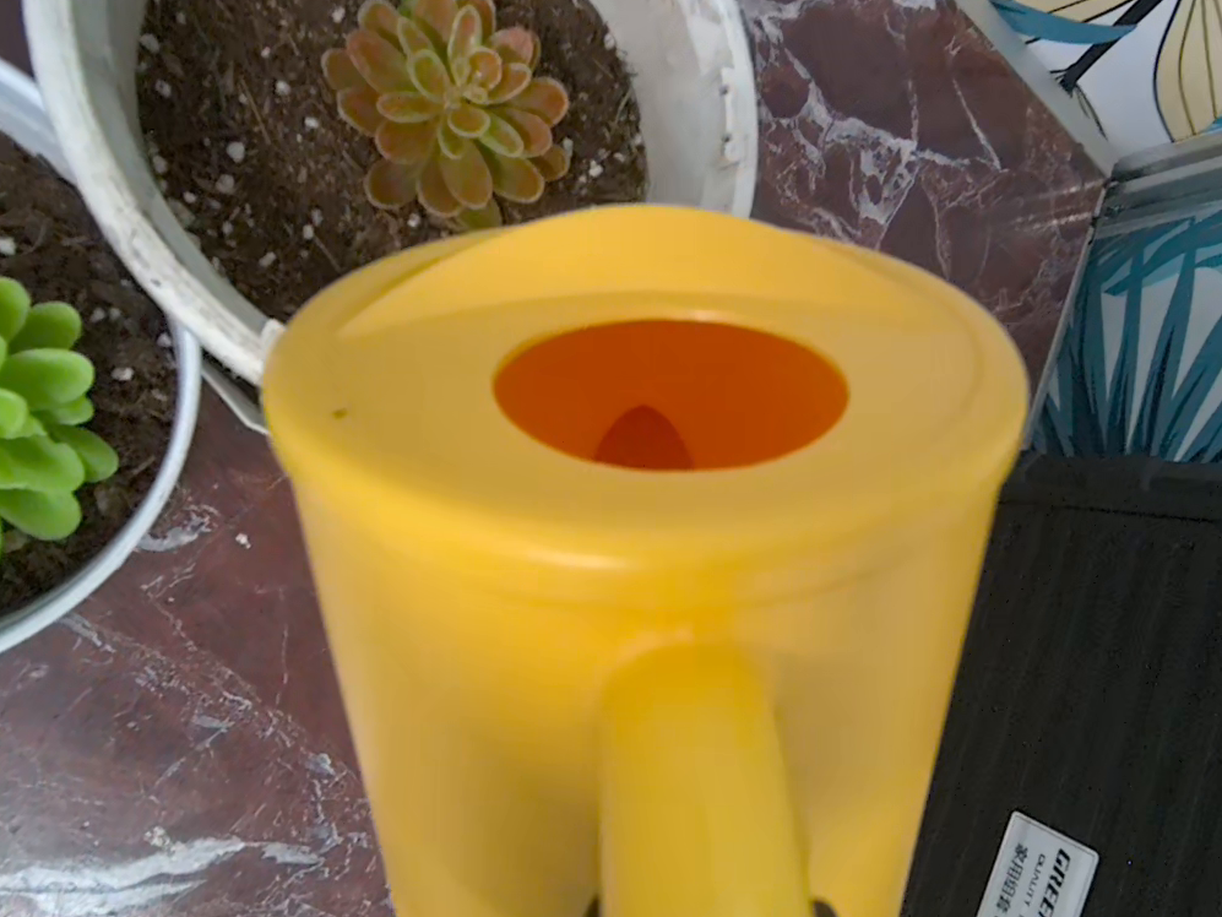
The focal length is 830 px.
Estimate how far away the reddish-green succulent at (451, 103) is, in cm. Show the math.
True size ≈ 4.7 cm
Edge pixels: (367, 134), (535, 73)
Size in pixels = √((535 − 367)² + (134 − 73)²) = 179 px
Depth = focal length × true size ÷ size in pixels = 830 × 4.7 ÷ 179 = 21.8 cm
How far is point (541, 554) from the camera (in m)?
0.070
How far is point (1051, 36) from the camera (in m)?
0.533
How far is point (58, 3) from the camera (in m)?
0.158
